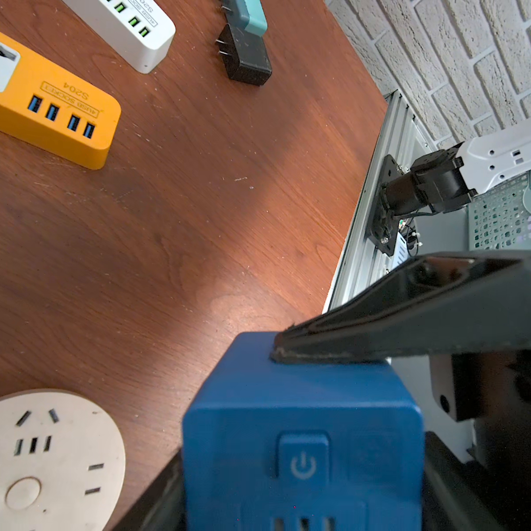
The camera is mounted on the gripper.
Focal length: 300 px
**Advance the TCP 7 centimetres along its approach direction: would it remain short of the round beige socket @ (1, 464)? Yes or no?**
No.

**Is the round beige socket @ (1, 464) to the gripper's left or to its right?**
left

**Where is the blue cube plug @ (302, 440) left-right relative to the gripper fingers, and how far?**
Looks like 0.1 centimetres to the left.

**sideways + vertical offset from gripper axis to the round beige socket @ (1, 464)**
You'd move 16.7 centimetres to the left and 7.4 centimetres down.

